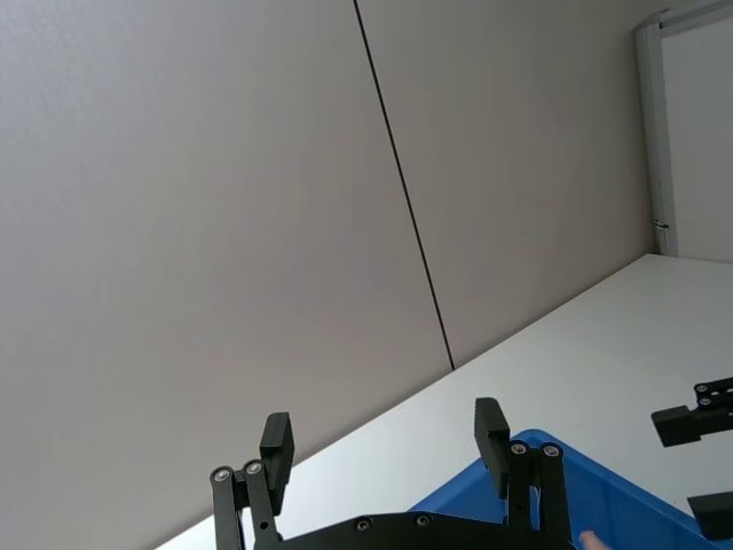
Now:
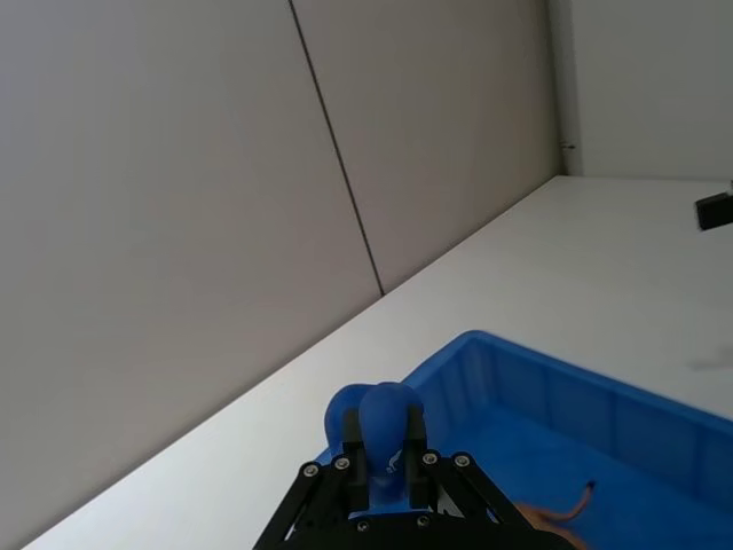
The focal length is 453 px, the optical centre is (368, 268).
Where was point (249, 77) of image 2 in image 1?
[338, 167]
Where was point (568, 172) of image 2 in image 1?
[661, 251]
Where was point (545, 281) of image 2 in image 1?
[624, 373]
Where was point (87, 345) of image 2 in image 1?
[181, 397]
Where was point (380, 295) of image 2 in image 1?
[450, 369]
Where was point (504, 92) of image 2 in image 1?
[590, 171]
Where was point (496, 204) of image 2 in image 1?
[578, 281]
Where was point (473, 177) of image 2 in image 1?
[553, 254]
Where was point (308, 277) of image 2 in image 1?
[380, 348]
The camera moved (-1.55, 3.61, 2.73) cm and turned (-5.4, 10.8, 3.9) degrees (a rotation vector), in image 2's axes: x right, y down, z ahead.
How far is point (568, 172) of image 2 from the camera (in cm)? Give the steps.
Match in image 1: (661, 251)
Lens distortion: small
With the camera's turn undone = (661, 251) rotated by (5.4, -10.8, -3.9) degrees = (551, 196)
Parallax in y = 196 - 172 = 24 px
Pixels from centre = 196 - 268 = -72 px
Depth = (focal length * move down - pixels from centre * move ahead) / parallax = (453 * 3.61 - (-72) * 2.73) / 24 = (1635.33 - (-196.56)) / 24 = 1831.89 / 24 = 76.3 cm
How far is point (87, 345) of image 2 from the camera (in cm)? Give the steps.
Match in image 1: (181, 397)
Lens distortion: small
With the camera's turn undone = (181, 397) rotated by (5.4, -10.8, -3.9) degrees = (87, 379)
Parallax in y = 379 - 345 = 34 px
Pixels from centre = 379 - 268 = 111 px
Depth = (focal length * move down - pixels from centre * move ahead) / parallax = (453 * 3.61 - 111 * 2.73) / 34 = (1635.33 - 303.03) / 34 = 1332.3 / 34 = 39.2 cm
